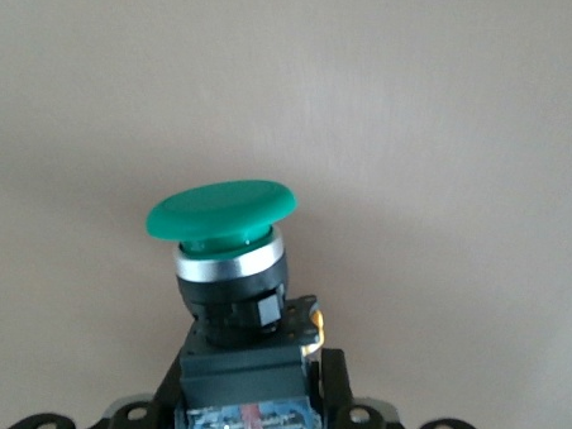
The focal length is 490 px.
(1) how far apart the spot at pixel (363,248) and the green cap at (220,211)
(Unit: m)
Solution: 0.138 m.
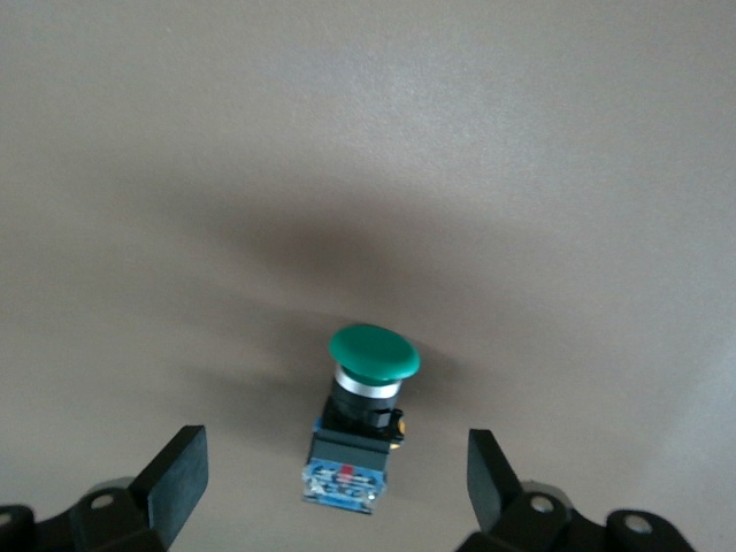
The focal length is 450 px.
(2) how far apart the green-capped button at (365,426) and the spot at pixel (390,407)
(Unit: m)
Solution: 0.013 m.
